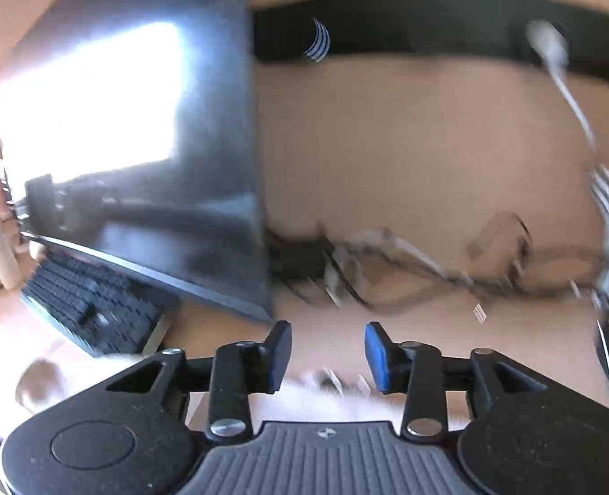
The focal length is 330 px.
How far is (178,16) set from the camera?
19.1 centimetres

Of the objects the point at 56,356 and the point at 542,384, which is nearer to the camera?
the point at 542,384

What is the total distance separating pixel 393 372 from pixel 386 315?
0.32 m

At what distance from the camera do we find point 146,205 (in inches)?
11.41

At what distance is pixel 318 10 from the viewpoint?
1.032ft

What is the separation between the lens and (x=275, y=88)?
1.321 ft

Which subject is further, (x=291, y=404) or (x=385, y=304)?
(x=385, y=304)

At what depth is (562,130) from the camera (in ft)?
0.88

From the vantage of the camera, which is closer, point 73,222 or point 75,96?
point 75,96

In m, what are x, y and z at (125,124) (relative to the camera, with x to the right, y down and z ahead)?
(-0.166, -0.112, 0.262)

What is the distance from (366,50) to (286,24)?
0.10 meters

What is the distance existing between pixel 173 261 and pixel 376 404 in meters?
0.23

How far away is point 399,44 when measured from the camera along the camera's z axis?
0.30m

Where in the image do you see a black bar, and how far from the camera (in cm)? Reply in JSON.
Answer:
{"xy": [434, 33], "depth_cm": 27.1}

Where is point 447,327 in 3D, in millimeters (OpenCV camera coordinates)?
(171, 96, 368)

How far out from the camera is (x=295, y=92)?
394 millimetres

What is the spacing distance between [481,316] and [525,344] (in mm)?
68

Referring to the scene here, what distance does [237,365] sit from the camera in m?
0.08
